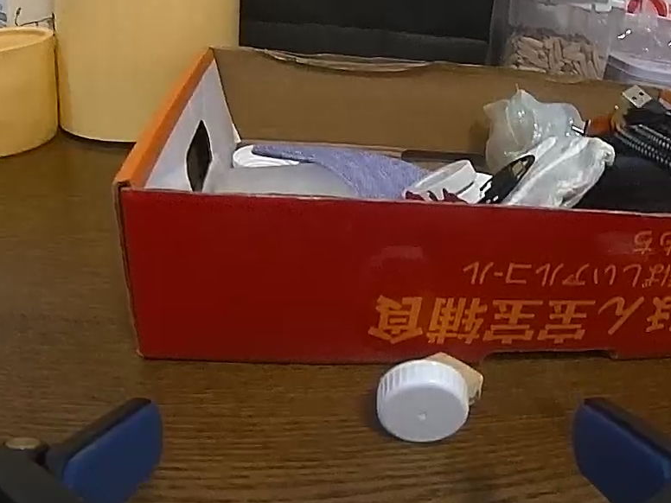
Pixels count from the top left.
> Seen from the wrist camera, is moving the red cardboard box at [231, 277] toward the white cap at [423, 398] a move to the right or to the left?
Right
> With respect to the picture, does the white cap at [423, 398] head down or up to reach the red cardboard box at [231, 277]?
Up
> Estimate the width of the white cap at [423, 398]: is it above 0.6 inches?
Yes
